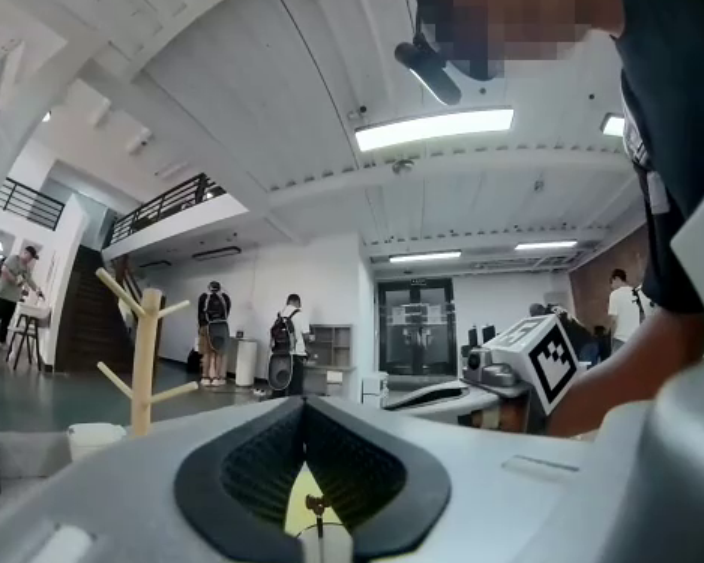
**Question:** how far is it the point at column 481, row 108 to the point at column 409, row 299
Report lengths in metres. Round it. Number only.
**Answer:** 4.7

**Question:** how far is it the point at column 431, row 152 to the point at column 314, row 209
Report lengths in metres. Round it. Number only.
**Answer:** 1.8

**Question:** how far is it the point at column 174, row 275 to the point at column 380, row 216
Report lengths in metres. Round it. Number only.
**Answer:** 5.1

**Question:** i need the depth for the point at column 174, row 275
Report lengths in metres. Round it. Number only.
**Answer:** 4.6

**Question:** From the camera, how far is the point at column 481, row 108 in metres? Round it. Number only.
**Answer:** 1.4

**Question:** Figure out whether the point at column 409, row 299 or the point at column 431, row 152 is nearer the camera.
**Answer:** point at column 431, row 152

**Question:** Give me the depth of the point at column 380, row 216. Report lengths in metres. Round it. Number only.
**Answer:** 3.6

